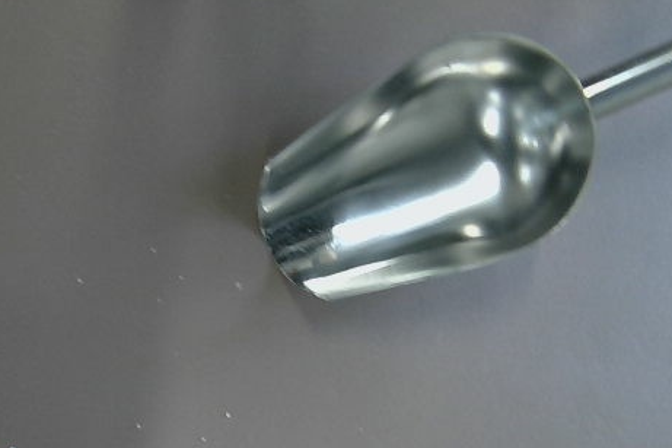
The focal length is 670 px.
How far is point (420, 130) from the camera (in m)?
0.299
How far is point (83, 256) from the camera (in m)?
0.320
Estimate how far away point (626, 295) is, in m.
0.335
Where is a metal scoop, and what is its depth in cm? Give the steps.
Location: (456, 162)
Edges: (460, 41), (553, 229)
Apparent size = sqrt((553 - 460)^2 + (229 - 41)^2) = 210 px
Actual size: about 9.1 cm
Distance = focal length * actual size / apparent size = 670 * 9.1 / 210 = 29.0 cm
